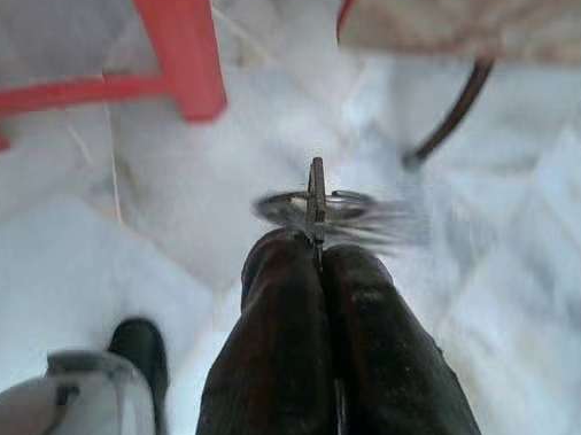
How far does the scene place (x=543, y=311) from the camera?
28.61 inches

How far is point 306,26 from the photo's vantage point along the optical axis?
0.69m

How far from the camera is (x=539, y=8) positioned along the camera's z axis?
362 mm

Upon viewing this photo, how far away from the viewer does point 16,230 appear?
23.34 inches

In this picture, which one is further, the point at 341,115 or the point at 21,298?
the point at 341,115

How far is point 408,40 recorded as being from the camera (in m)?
0.40

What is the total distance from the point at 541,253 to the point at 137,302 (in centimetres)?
61.8

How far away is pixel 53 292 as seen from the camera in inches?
23.43

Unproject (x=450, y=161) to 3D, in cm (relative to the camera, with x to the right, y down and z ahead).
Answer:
(24.5, -8.7, 71.6)

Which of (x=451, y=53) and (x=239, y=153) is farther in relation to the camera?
(x=239, y=153)

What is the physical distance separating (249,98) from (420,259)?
0.35m

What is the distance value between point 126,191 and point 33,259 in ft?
0.49

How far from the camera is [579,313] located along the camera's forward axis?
738 mm

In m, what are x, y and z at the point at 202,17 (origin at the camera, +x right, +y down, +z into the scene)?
(-0.083, -0.187, 0.436)

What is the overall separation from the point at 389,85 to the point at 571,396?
570 millimetres

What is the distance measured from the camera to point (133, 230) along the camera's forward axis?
0.62 meters

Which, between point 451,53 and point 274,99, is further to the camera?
point 274,99
